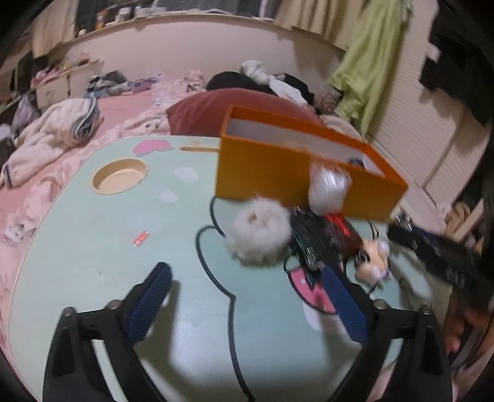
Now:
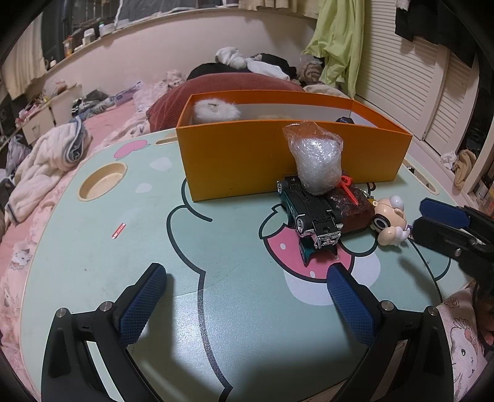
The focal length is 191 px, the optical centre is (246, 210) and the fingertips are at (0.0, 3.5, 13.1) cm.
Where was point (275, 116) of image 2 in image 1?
[298, 144]
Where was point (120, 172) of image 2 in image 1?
[139, 170]
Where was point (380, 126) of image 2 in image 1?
[384, 172]
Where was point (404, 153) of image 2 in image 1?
[398, 200]
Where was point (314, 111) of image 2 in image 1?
[331, 147]
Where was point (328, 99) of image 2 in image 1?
[346, 139]
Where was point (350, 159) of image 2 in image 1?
[353, 197]
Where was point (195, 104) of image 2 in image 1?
[234, 117]
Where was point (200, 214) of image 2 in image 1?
[230, 240]
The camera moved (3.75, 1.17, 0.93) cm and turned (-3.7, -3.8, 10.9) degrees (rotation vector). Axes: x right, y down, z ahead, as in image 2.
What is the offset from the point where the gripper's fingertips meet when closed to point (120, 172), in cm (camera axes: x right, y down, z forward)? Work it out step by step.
In image 1: (139, 170)
Lens distortion: too large to triangulate
Depth by eye ≈ 20.9 cm
Right of the camera ≈ -16.7 cm
Down from the camera ≈ -5.1 cm
From the fingertips = (right, down, depth) − fingertips = (-16.7, -5.1, 20.9) − (0.0, 3.5, 13.1) = (-16.7, -8.6, 7.8) cm
Is that point where the fingertips would close? no
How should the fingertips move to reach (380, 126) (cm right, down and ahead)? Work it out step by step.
In image 1: (384, 172)
Lens distortion: too large to triangulate
Depth by eye ≈ 18.9 cm
Right of the camera ≈ 17.8 cm
Down from the camera ≈ -11.2 cm
From the fingertips = (right, down, depth) − fingertips = (17.8, -11.2, 18.9) − (0.0, 3.5, 13.1) = (17.8, -14.7, 5.8) cm
Is that point where the fingertips would close? no
